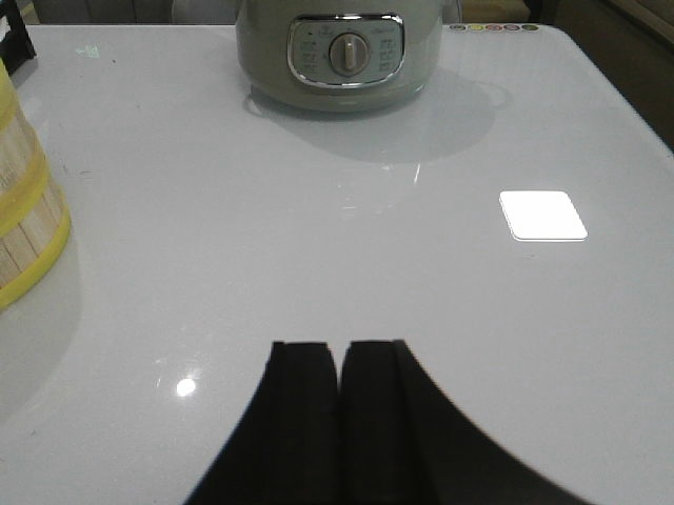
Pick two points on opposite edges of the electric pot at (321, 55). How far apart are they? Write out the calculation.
Real size ≈ 22.7 cm
Opposite edges: (239, 55), (437, 55)
Apparent size = 437 − 239 = 198 px
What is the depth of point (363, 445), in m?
0.088
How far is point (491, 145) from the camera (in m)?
0.564
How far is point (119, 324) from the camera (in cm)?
38.2
